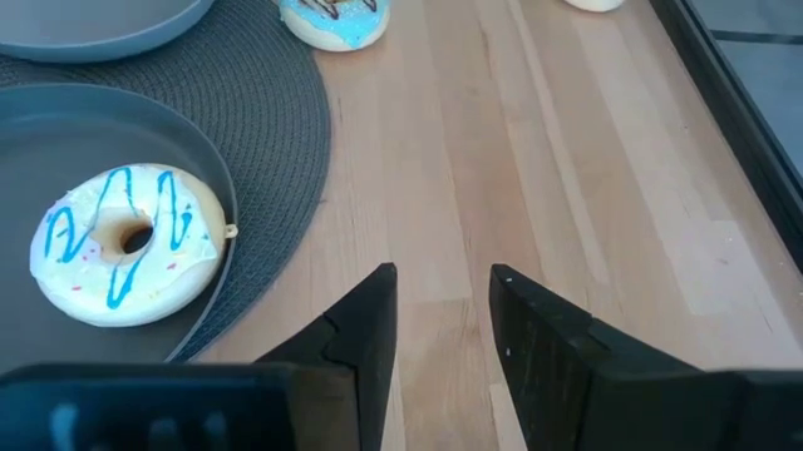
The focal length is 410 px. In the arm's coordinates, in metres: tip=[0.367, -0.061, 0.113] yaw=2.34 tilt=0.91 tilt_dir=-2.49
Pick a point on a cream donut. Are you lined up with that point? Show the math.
Cream donut: at (116, 288)
Going straight down, the gripper lands at: (387, 377)
Offset right in the image ~ -0.124 m
Offset up in the image ~ 0.026 m
Image right, in the arm's axes = (cos(yaw), sin(yaw)) = (cos(2.34), sin(2.34)) = (-0.696, 0.718)
Image up, in the arm's axes = (-sin(yaw), cos(yaw)) = (-0.718, -0.696)
Move = offset right * image right + offset up * image up = -0.124 * (-0.696, 0.718) + 0.026 * (-0.718, -0.696) = (0.068, -0.107) m
Goal = tip + move = (0.367, -0.061) + (0.068, -0.107) = (0.435, -0.168) m
Length of the move = sqrt(0.068**2 + (-0.107)**2) = 0.127 m
Lined up (within 0.02 m)? 0.127 >= 0.02, so no
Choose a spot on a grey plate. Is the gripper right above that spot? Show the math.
Grey plate: at (79, 129)
Going straight down, the gripper lands at: (387, 377)
Offset right in the image ~ -0.191 m
Offset up in the image ~ 0.133 m
Image right, in the arm's axes = (cos(yaw), sin(yaw)) = (cos(2.34), sin(2.34)) = (-0.696, 0.718)
Image up, in the arm's axes = (-sin(yaw), cos(yaw)) = (-0.718, -0.696)
Move = offset right * image right + offset up * image up = -0.191 * (-0.696, 0.718) + 0.133 * (-0.718, -0.696) = (0.037, -0.230) m
Goal = tip + move = (0.367, -0.061) + (0.037, -0.230) = (0.404, -0.291) m
Length of the move = sqrt(0.037**2 + (-0.230)**2) = 0.233 m
Lined up (within 0.02 m)? 0.233 >= 0.02, so no
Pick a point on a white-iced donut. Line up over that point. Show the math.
White-iced donut: at (339, 25)
Going straight down, the gripper lands at: (387, 377)
Offset right in the image ~ -0.045 m
Offset up in the image ~ 0.233 m
Image right, in the arm's axes = (cos(yaw), sin(yaw)) = (cos(2.34), sin(2.34)) = (-0.696, 0.718)
Image up, in the arm's axes = (-sin(yaw), cos(yaw)) = (-0.718, -0.696)
Move = offset right * image right + offset up * image up = -0.045 * (-0.696, 0.718) + 0.233 * (-0.718, -0.696) = (-0.136, -0.194) m
Goal = tip + move = (0.367, -0.061) + (-0.136, -0.194) = (0.231, -0.255) m
Length of the move = sqrt((-0.136)**2 + (-0.194)**2) = 0.237 m
Lined up to begin with (within 0.02 m)? 0.237 >= 0.02, so no
